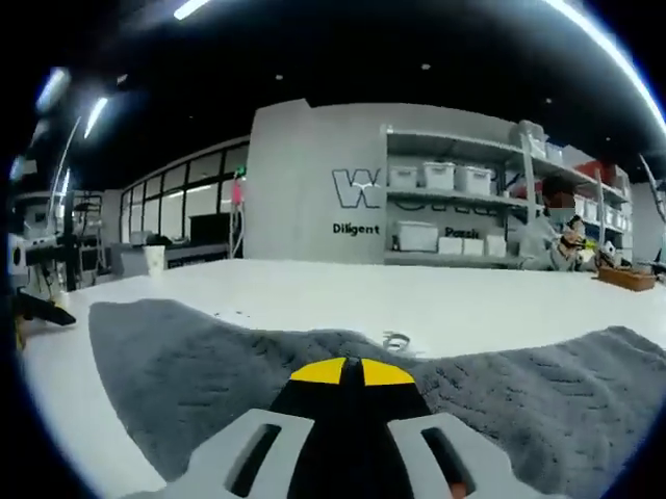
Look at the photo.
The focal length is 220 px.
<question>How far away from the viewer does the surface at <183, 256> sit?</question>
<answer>around 1.86 metres</answer>
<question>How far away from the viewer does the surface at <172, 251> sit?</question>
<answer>around 1.69 metres</answer>
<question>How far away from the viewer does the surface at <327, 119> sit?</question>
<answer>around 2.39 metres</answer>
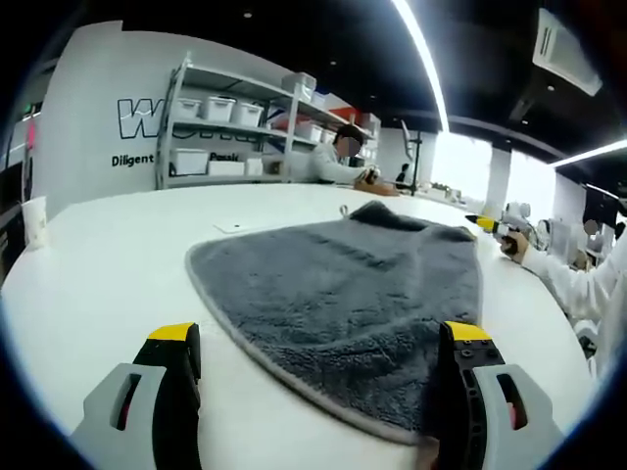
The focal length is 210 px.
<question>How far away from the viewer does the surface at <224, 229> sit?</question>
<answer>around 0.33 metres</answer>
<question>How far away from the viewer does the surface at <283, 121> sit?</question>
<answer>around 2.94 metres</answer>
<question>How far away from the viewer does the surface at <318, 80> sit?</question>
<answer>around 3.22 metres</answer>
